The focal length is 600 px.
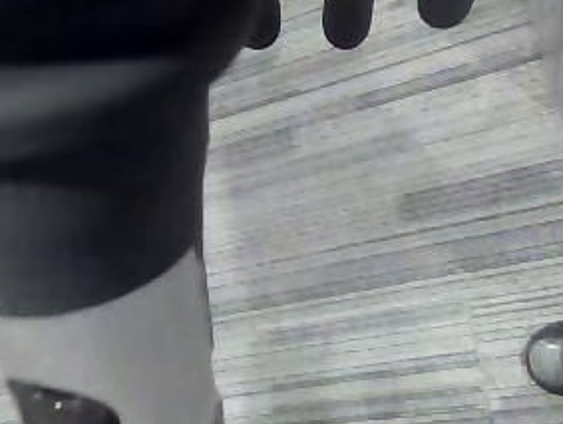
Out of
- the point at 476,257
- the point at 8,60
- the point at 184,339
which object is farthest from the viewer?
the point at 476,257

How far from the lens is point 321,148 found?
67.0cm

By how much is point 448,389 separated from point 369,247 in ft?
0.51

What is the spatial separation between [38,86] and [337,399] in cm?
61.6

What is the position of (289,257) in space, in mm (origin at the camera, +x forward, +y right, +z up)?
(667, 8, -49)

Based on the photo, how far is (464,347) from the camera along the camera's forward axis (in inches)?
23.11

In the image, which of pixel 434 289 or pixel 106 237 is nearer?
pixel 106 237

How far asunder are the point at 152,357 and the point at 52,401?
0.040 feet

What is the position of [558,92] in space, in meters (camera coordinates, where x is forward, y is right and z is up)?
(0.567, 0.258, 0.113)

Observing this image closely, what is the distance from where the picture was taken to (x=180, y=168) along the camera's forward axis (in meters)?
0.06

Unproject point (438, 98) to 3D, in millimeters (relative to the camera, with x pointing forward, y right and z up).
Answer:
(628, 164, 119)

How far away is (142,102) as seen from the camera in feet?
0.18

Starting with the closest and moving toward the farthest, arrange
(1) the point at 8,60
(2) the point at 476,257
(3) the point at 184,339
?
(1) the point at 8,60, (3) the point at 184,339, (2) the point at 476,257

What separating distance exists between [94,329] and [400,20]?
65.0 centimetres

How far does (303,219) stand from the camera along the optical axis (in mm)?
667

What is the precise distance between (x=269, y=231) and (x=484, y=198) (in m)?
0.23

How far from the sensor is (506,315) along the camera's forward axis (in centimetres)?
57.7

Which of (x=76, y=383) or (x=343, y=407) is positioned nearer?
(x=76, y=383)

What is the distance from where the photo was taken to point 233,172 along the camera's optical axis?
2.325 ft

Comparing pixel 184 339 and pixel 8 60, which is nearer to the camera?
pixel 8 60

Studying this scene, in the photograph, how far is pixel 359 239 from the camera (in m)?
0.64

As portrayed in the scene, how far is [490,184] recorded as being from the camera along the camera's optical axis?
0.60 metres
